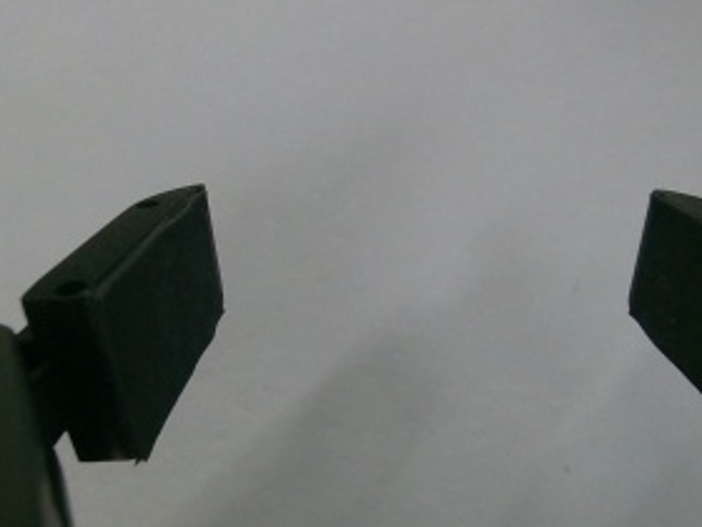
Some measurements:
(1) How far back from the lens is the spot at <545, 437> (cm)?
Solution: 13.0 centimeters.
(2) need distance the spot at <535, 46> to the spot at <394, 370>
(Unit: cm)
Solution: 13.0 centimeters.
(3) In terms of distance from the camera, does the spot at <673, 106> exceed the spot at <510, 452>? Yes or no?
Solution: Yes.
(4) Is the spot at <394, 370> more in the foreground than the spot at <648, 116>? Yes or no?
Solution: Yes.
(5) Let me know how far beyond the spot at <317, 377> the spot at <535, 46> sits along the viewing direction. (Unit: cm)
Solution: 4.9 centimeters.
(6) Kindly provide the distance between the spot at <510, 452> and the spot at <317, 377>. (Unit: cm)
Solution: 5.2 centimeters.
